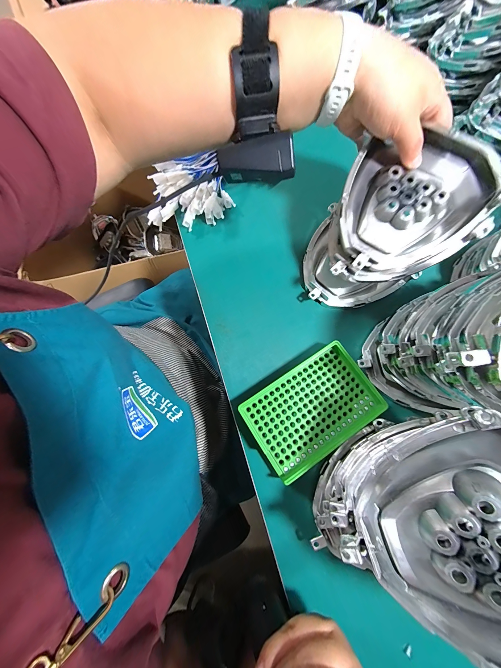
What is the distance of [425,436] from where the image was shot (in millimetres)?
163

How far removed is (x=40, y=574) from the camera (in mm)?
159

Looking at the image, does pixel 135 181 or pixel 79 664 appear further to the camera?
pixel 135 181

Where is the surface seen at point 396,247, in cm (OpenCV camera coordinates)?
(14.9, -8.8, 24.3)

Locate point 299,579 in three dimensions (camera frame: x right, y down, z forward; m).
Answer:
(0.048, 0.244, 0.237)

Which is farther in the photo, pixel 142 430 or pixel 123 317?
pixel 123 317

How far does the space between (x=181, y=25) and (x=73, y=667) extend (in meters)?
0.432

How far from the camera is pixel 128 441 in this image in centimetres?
25.0

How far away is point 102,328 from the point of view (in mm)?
286

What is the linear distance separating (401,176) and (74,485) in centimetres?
39.7

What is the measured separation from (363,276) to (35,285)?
0.325 metres

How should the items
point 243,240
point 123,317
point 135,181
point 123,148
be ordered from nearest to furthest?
point 123,148 < point 243,240 < point 123,317 < point 135,181

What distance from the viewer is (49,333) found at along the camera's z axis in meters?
0.214

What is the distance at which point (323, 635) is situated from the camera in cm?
17.8

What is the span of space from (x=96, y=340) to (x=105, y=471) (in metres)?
0.132

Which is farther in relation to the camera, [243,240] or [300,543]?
[243,240]

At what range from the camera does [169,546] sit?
0.737 ft

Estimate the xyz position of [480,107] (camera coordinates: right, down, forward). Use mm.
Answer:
(308, -303, 320)

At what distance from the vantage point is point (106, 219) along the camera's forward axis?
96.1 cm

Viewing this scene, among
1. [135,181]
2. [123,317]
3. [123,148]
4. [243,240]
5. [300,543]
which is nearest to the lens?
[123,148]

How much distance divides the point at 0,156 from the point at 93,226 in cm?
99.6

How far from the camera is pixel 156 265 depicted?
612mm

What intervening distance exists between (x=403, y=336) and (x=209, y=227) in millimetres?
289
